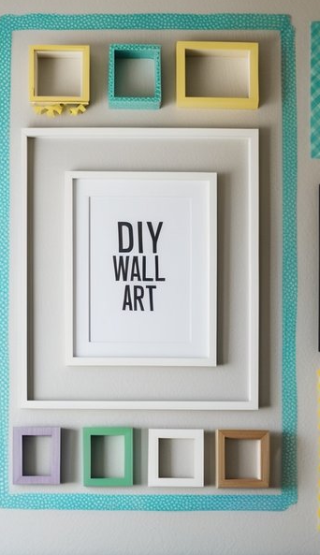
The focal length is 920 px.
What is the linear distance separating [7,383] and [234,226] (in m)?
0.79

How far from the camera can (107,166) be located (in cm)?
270

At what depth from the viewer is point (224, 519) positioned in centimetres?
258

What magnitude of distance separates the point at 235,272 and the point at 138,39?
720mm

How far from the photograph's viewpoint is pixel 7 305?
265 cm

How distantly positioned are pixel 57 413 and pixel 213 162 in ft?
2.78

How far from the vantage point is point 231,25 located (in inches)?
108

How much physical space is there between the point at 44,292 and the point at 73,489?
22.4 inches

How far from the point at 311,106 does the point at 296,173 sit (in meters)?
0.20

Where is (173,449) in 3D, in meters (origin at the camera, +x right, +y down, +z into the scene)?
(0.04, 0.49, 2.61)

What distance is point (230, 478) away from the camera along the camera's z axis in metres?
2.57

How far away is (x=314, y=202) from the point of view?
8.93 feet

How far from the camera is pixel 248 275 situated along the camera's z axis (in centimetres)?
267

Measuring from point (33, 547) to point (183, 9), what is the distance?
1.59 m

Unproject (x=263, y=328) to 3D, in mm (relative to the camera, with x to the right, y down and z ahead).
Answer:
(296, 146, 2663)

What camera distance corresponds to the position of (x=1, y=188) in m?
2.69

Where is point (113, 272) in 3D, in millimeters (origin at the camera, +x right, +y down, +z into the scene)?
(-133, -11, 2657)

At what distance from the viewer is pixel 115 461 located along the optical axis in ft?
8.51
